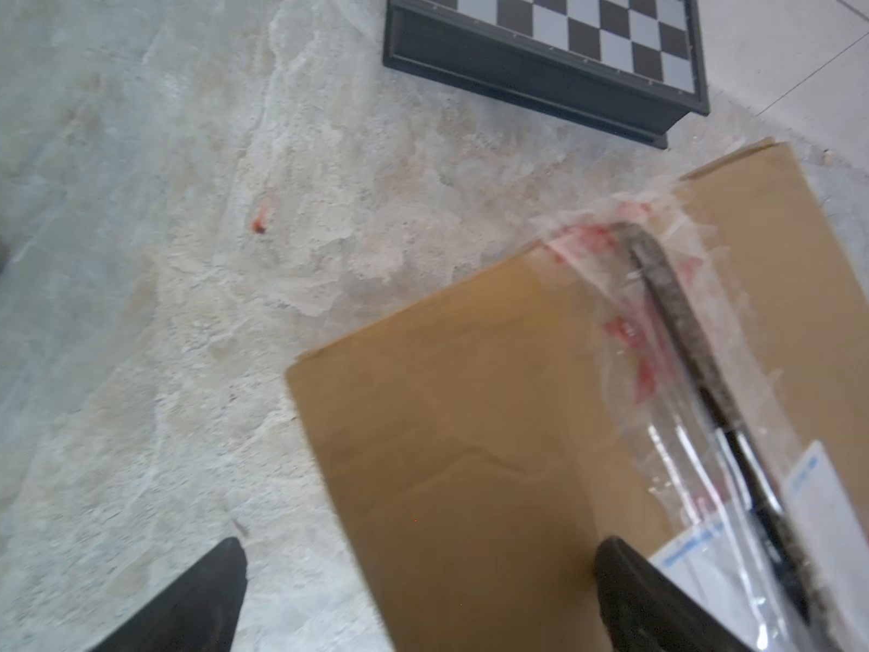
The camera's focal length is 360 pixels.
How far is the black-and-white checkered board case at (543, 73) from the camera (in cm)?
28.1
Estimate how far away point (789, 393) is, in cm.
11.3
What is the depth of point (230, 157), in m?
0.217
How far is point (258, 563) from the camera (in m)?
0.186
